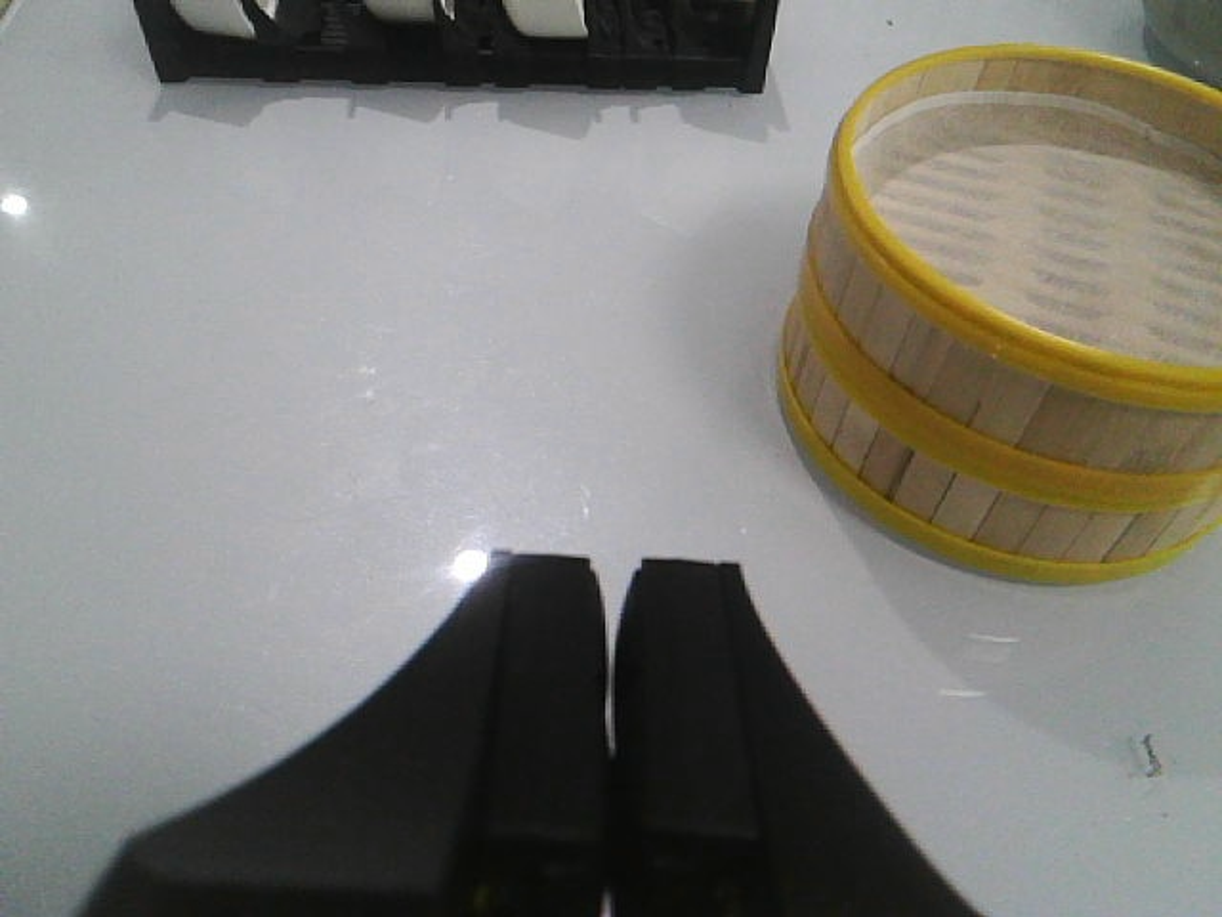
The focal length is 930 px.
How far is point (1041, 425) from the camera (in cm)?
34.1
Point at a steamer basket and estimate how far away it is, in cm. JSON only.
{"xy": [1003, 348], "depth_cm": 32.8}
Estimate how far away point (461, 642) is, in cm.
9.4
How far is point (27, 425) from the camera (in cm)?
43.1
